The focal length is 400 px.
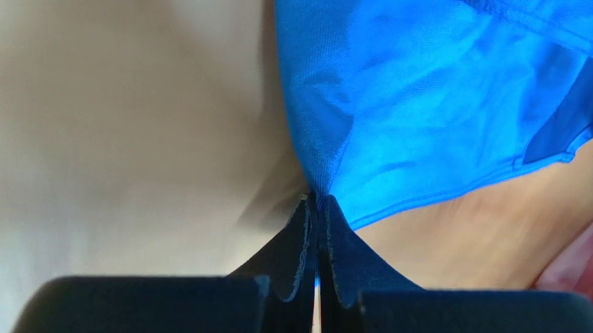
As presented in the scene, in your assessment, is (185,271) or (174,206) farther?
(185,271)

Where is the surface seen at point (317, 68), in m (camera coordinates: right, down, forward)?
(0.007, -0.031, 0.127)

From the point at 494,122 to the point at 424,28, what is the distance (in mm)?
91

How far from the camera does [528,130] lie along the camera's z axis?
8.99 inches

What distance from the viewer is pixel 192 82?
0.112 metres

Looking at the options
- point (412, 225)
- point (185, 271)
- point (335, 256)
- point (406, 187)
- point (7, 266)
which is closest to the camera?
point (335, 256)

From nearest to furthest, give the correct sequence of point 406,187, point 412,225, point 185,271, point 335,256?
point 335,256
point 185,271
point 406,187
point 412,225

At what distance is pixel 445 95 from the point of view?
0.560ft

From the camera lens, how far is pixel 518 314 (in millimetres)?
31

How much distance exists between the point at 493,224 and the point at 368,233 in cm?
14.8

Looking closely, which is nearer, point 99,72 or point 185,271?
point 99,72

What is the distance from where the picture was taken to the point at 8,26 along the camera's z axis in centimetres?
8.5

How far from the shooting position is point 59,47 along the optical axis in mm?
91

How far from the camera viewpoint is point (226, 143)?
0.428ft

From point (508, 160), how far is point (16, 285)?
0.802 ft

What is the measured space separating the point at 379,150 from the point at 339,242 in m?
0.083

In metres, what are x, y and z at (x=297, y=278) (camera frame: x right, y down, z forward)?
(0.000, 0.021, 0.076)

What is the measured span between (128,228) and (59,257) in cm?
2.0

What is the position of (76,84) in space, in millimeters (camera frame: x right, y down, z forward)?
(-52, -20, 98)

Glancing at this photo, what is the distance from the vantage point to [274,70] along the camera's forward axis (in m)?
0.123

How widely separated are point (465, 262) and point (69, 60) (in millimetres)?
312

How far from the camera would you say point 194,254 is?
0.154m

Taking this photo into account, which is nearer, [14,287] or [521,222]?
[14,287]
